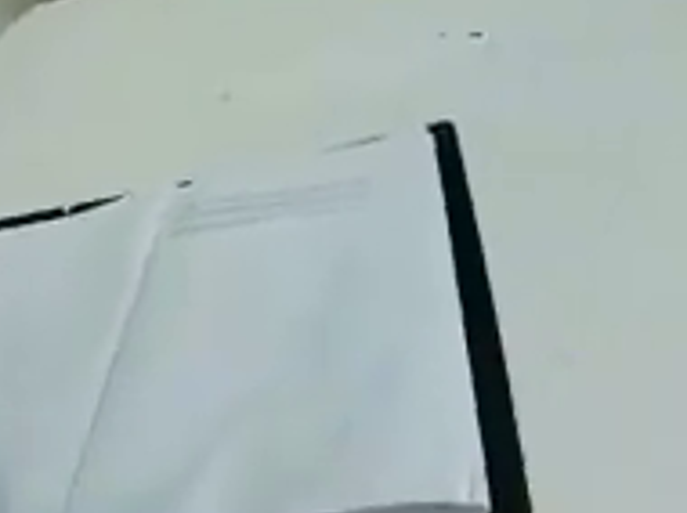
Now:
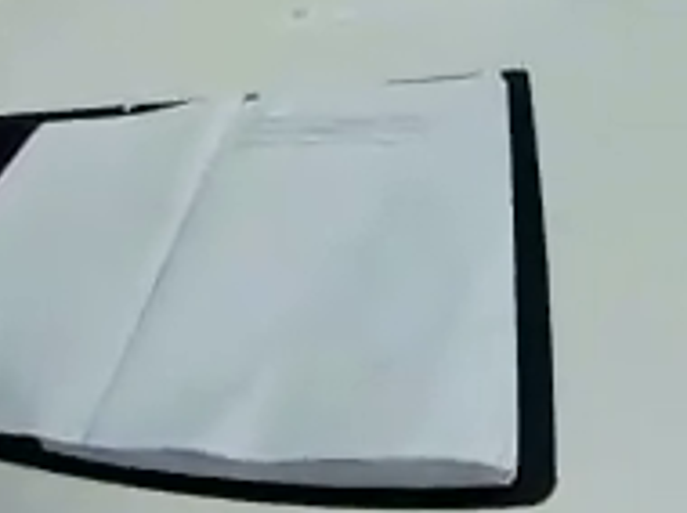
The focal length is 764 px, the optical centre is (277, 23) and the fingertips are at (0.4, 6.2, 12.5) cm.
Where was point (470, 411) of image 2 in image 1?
[435, 454]
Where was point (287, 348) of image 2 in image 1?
[246, 419]
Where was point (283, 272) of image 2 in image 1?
[234, 347]
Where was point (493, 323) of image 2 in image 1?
[447, 368]
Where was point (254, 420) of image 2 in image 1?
[223, 492]
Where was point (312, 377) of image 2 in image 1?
[276, 444]
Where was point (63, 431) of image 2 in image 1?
out of view
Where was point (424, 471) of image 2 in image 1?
out of view
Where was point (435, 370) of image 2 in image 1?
[395, 420]
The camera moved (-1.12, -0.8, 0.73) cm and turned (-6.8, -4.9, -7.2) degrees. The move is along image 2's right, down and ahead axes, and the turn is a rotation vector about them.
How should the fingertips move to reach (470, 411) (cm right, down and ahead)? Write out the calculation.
Match in image 1: (435, 454)
Lens distortion: too large to triangulate
Depth ≈ 27.0 cm
Right of the camera ≈ 7.7 cm
Down from the camera ≈ 15.5 cm
From the fingertips = (right, down, depth) - fingertips = (7.7, 15.5, 27.0) - (0.4, 6.2, 12.5) = (7.3, 9.3, 14.5) cm
Between the fingers? no
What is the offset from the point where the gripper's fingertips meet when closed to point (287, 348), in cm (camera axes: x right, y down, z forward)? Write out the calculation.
Match in image 1: (246, 419)
Lens distortion: too large to triangulate
Depth ≈ 32.6 cm
Right of the camera ≈ 0.5 cm
Down from the camera ≈ 14.9 cm
From the fingertips = (right, down, depth) - fingertips = (0.5, 14.9, 32.6) - (0.4, 6.2, 12.5) = (0.1, 8.7, 20.1) cm
Between the fingers? no
